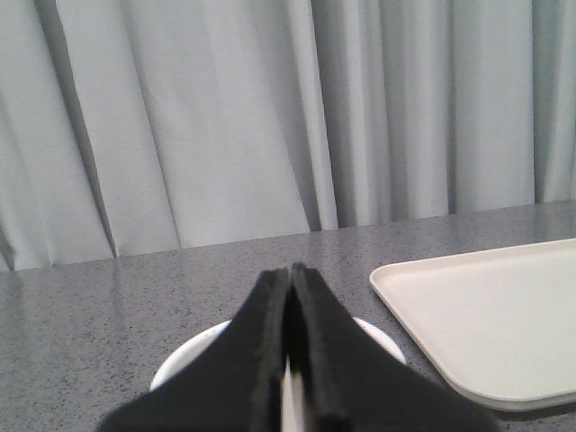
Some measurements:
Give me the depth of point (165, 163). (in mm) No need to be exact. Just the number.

622

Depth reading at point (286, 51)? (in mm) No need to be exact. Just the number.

620

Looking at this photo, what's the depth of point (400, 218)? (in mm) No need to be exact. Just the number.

706

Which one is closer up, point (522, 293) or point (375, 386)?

point (375, 386)

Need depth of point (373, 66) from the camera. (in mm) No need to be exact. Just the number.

645

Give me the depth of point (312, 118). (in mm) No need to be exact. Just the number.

627

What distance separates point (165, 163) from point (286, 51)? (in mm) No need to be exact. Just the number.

232

